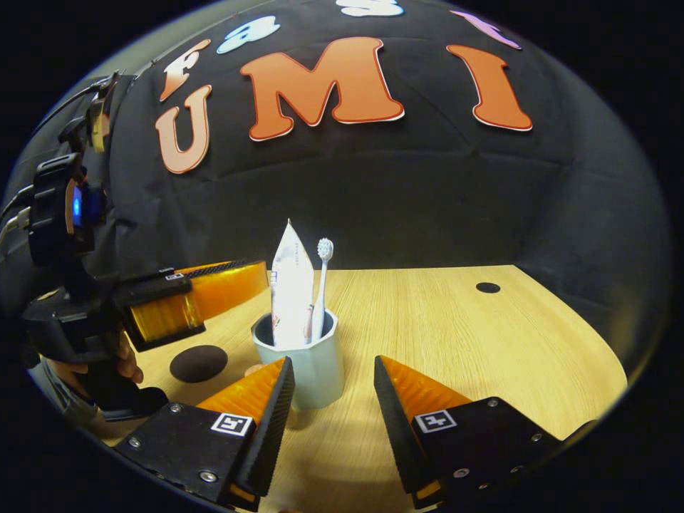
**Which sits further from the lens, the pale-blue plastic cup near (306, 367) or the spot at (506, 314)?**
The spot at (506, 314).

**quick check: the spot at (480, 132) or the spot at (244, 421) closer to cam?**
The spot at (244, 421).

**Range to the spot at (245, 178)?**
Around 0.500 m.

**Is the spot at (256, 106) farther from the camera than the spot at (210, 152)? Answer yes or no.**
No.

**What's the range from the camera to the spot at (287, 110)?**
Around 0.390 m.

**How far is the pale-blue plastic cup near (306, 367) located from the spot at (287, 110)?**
Around 0.521 m.

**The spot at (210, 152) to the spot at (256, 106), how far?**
Around 0.192 m.

